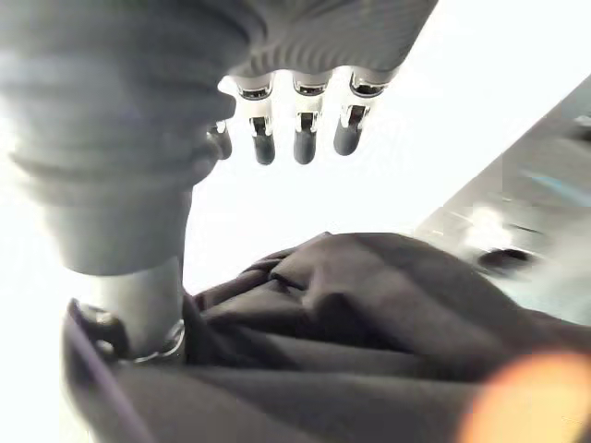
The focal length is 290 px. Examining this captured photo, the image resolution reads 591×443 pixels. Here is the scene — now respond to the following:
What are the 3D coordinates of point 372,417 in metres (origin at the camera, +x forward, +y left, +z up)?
(0.086, -0.027, -0.054)

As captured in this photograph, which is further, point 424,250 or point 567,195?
point 567,195

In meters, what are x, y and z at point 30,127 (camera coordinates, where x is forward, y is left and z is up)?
(0.066, 0.057, 0.024)

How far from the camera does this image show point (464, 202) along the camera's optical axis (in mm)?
294

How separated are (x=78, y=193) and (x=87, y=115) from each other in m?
0.022

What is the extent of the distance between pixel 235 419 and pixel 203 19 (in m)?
0.107

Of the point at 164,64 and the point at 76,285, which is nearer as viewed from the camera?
the point at 164,64

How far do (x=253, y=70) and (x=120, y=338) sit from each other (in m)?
0.108

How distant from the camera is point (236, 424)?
3.51 inches

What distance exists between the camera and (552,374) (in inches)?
3.88

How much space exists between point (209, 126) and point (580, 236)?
32.3 centimetres

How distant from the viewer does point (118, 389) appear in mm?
86

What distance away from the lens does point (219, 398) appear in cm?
9.2

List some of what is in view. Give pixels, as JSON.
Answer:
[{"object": "black cloth", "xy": [369, 315]}]

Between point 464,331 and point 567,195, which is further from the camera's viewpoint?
point 567,195

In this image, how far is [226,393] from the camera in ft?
0.309

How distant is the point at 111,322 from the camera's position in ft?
0.335

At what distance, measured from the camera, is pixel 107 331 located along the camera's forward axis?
0.101 metres
